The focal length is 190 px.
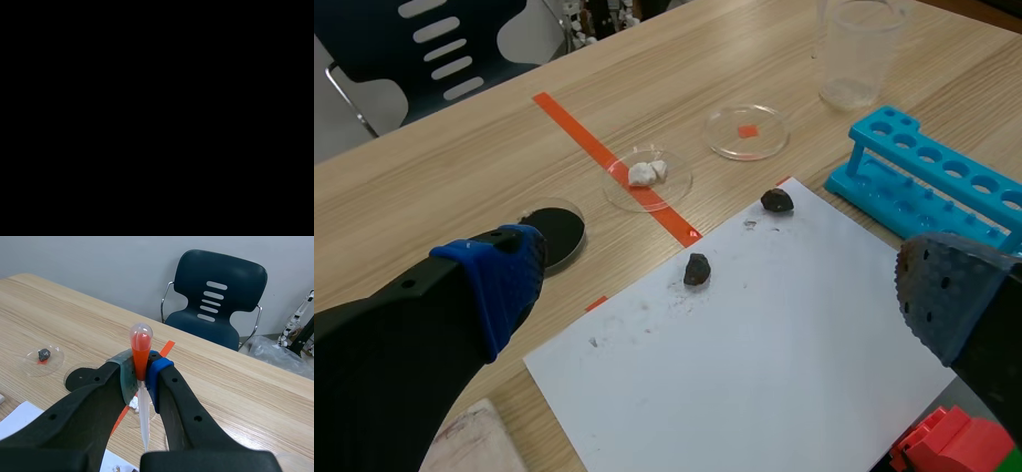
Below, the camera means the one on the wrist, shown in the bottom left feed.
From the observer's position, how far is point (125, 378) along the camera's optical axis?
10.6 cm

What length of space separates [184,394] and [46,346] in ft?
1.631

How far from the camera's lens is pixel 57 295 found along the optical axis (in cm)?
64.4

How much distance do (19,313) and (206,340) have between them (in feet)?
1.816

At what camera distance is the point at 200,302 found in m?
1.091

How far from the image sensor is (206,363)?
0.498 m

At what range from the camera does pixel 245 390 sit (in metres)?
0.450

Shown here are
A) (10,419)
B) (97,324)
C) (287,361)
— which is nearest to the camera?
(10,419)

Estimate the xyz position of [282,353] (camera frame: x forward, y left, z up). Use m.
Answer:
(1.502, -0.970, -0.001)

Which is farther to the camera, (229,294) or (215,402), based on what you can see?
(229,294)

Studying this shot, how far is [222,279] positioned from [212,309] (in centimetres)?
19.3

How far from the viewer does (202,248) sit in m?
1.012

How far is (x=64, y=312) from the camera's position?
58.3 cm

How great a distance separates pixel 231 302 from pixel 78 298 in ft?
2.464

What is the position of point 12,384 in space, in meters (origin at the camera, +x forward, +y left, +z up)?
(0.393, 0.307, -0.066)

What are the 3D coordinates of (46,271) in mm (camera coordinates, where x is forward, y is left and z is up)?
(952, 569, 409)

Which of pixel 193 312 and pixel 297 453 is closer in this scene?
pixel 297 453

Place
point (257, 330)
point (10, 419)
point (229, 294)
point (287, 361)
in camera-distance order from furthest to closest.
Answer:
point (257, 330), point (287, 361), point (229, 294), point (10, 419)

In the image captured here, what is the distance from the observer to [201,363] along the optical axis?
0.494m

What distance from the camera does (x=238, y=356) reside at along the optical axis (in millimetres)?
530

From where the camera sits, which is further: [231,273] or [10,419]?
[231,273]

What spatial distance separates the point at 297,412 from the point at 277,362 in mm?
1213

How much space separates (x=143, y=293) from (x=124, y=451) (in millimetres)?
961
